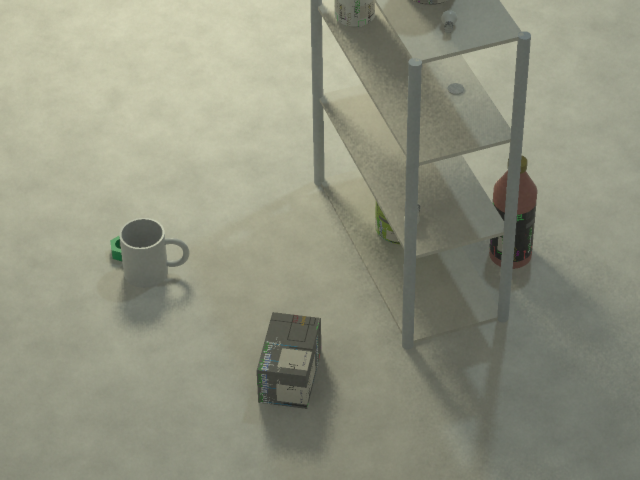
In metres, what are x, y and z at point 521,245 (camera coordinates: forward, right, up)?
(3.019, 0.315, -0.009)

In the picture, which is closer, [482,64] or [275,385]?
[275,385]

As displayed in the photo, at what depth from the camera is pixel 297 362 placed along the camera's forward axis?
2.82 meters

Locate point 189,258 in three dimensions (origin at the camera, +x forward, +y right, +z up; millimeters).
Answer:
(3079, -208, -29)

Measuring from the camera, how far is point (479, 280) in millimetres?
3026

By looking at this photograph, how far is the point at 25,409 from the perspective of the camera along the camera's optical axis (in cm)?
285.6

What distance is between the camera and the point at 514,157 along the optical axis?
8.966ft

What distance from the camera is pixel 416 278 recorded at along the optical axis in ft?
9.95

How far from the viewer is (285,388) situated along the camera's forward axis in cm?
282.5

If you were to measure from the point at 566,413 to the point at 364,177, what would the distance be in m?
0.47

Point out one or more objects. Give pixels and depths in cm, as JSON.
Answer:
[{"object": "mug", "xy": [147, 252], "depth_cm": 298.1}]

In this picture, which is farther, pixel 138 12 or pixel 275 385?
pixel 138 12

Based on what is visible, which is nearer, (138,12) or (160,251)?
(160,251)

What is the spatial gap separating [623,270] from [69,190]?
0.92m

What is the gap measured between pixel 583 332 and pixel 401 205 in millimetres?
347

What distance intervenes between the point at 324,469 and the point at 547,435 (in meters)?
0.33

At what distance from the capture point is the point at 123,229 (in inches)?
118.48

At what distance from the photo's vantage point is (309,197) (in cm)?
317.7
